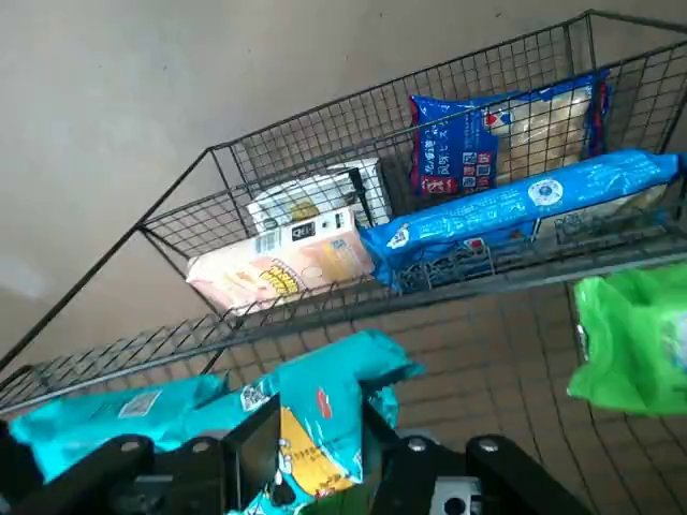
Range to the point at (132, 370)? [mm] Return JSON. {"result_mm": 190}
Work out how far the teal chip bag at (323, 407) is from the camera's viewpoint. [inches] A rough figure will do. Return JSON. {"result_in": 5}
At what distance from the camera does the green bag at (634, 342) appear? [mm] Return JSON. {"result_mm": 134}
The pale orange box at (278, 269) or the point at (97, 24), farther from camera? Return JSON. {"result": "point at (97, 24)"}
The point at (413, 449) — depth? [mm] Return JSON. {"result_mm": 104}
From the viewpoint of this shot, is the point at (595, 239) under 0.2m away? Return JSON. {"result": false}
